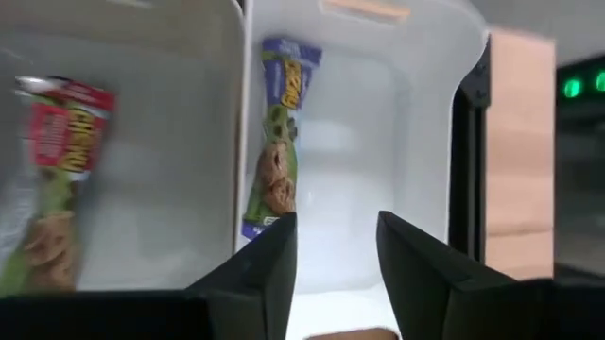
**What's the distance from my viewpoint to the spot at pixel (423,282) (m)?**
around 0.069 metres

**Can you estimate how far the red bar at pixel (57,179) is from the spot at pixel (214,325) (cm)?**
around 17.1 centimetres

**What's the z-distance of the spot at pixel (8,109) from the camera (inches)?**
around 6.6 inches

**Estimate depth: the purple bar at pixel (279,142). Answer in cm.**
around 20.1 centimetres

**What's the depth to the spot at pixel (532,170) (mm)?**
around 307 millimetres

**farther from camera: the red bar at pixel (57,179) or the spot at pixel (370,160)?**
the spot at pixel (370,160)

